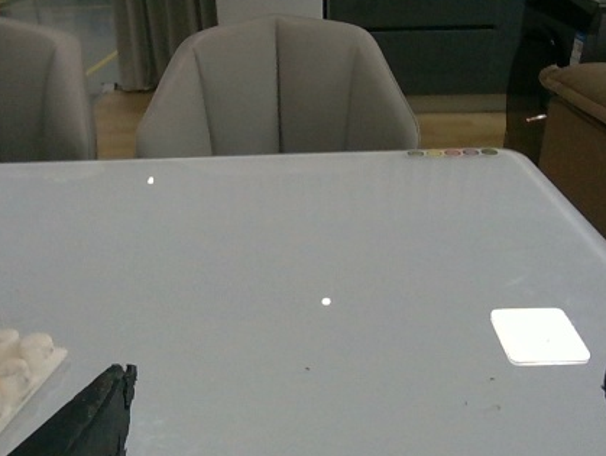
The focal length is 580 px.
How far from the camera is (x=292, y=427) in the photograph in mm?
427

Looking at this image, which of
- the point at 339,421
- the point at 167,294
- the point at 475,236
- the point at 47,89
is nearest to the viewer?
the point at 339,421

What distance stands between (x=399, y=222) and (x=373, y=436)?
1.106 feet

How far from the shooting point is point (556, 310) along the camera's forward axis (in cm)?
55.0

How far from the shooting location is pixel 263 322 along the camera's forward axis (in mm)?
538

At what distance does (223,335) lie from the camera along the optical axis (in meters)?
0.523

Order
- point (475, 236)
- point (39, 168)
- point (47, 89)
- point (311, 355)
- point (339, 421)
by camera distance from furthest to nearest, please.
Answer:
point (47, 89) > point (39, 168) > point (475, 236) > point (311, 355) > point (339, 421)

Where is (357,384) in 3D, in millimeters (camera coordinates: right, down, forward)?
(45, 127, 466)

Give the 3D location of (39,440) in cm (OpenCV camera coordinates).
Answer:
(-3.6, 2.9, 7.7)

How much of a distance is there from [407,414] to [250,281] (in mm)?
228

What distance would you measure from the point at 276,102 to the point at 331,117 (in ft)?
0.326

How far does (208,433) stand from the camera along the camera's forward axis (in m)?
0.421

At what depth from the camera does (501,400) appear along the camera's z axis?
44.9 centimetres

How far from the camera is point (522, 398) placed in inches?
17.72

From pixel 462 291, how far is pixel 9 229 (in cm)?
54.1

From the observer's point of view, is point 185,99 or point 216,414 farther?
point 185,99

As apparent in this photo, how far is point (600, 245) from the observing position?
65.3cm

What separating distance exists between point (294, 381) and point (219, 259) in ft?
0.690

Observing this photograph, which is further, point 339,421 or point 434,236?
point 434,236

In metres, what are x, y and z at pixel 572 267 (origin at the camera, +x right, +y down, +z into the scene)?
(0.288, 0.042, 0.616)

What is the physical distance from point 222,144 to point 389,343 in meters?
0.601

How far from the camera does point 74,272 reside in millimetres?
618
